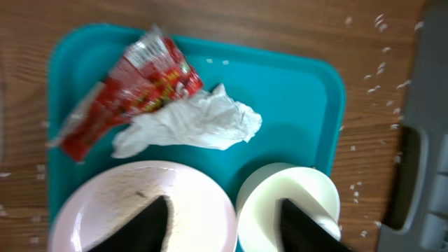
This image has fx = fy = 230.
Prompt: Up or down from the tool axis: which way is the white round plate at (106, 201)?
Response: Down.

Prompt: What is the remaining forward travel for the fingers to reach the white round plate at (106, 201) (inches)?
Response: 4.1 in.

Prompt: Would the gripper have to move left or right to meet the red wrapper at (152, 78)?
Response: Left.

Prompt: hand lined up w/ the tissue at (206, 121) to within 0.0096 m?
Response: No.

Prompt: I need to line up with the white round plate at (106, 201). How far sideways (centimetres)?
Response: Left by 12.1 cm.

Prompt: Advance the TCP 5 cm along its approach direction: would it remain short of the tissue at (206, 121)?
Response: Yes.

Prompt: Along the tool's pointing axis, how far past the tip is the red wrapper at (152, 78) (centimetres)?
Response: 13.5 cm.

